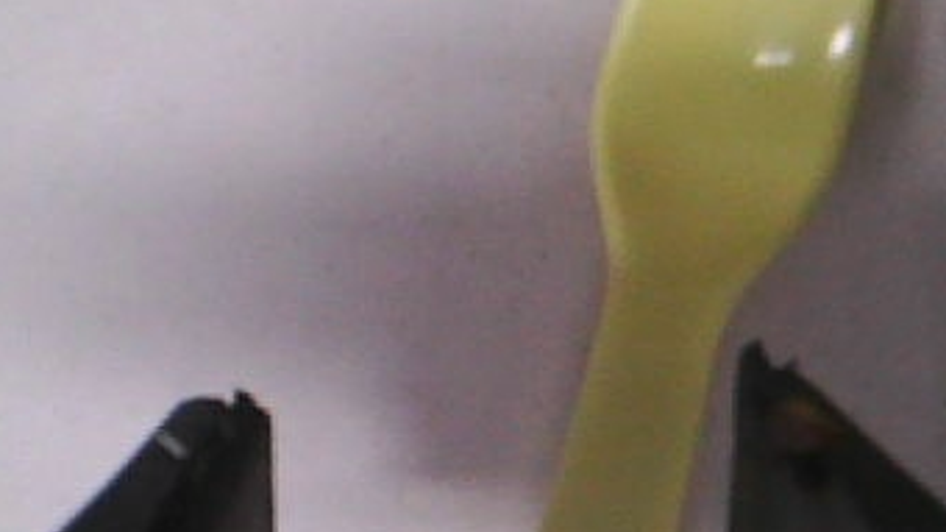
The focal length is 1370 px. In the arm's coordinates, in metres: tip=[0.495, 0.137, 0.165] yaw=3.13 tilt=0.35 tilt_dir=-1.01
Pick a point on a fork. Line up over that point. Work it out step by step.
Fork: pixel (713, 235)
Where the gripper would land: (561, 383)
Offset right in the image ≈ 0.017 m
Offset up in the image ≈ 0.017 m
Image right, in the arm's axes = (cos(yaw), sin(yaw)) = (cos(3.13), sin(3.13)) = (-1.000, 0.012)
Image up, in the arm's axes = (-sin(yaw), cos(yaw)) = (-0.012, -1.000)
Move = offset right × image right + offset up × image up = 0.017 × (-1.000, 0.012) + 0.017 × (-0.012, -1.000) = (-0.017, -0.017) m
Goal = tip + move = (0.495, 0.137) + (-0.017, -0.017) = (0.478, 0.120) m
Distance to move = √((-0.017)² + (-0.017)²) = 0.024 m
Lined up before the move (within 0.02 m)? 0.024 ≥ 0.02, so no
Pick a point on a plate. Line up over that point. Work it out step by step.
Plate: pixel (229, 96)
Where the gripper would land: (561, 383)
Offset right in the image ≈ -0.038 m
Offset up in the image ≈ 0.033 m
Image right, in the arm's axes = (cos(yaw), sin(yaw)) = (cos(3.13), sin(3.13)) = (-1.000, 0.012)
Image up, in the arm's axes = (-sin(yaw), cos(yaw)) = (-0.012, -1.000)
Move = offset right × image right + offset up × image up = -0.038 × (-1.000, 0.012) + 0.033 × (-0.012, -1.000) = (0.038, -0.033) m
Goal = tip + move = (0.495, 0.137) + (0.038, -0.033) = (0.533, 0.104) m
Distance to move = √(0.038² + (-0.033)²) = 0.050 m
Lined up before the move (within 0.02 m)? 0.050 ≥ 0.02, so no
